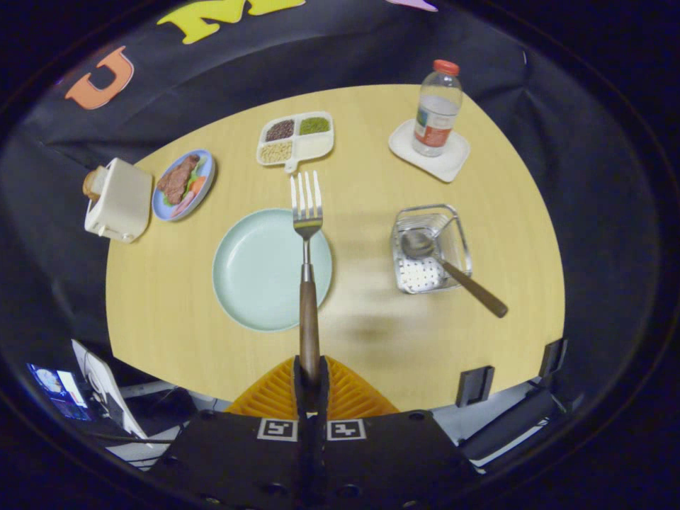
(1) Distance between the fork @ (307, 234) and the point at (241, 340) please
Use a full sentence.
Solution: The fork @ (307, 234) and the point at (241, 340) sit about 27.6 centimetres from each other.
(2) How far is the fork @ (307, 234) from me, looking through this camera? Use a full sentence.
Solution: The fork @ (307, 234) is at a depth of 16.1 centimetres.
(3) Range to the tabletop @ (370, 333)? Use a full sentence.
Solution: The tabletop @ (370, 333) sits 29.6 centimetres from the camera.
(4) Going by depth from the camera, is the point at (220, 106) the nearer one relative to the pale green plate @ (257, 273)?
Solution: no
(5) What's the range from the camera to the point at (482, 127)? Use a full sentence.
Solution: The point at (482, 127) is at a depth of 34.8 centimetres.
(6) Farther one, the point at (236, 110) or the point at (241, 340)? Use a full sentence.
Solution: Of the point at (236, 110) and the point at (241, 340), the one with the larger depth is the point at (236, 110).
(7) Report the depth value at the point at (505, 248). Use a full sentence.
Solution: The depth of the point at (505, 248) is 28.9 centimetres.
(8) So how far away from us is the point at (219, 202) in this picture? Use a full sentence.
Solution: The depth of the point at (219, 202) is 39.8 centimetres.
